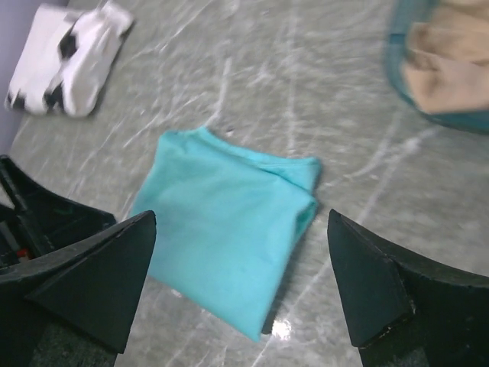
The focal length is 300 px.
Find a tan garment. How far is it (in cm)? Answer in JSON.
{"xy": [445, 69], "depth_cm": 24.3}
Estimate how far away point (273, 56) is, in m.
0.43
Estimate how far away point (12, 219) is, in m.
0.26
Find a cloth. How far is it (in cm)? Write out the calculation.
Pixel: (233, 206)
Endpoints: (184, 294), (248, 150)
Apparent span = √((248 - 184)² + (294 - 150)²) = 158 px
Real span ≈ 20.0 cm
Depth = focal length × real span / apparent span = 300 × 20.0 / 158 = 38.0 cm
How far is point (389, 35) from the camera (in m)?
0.29
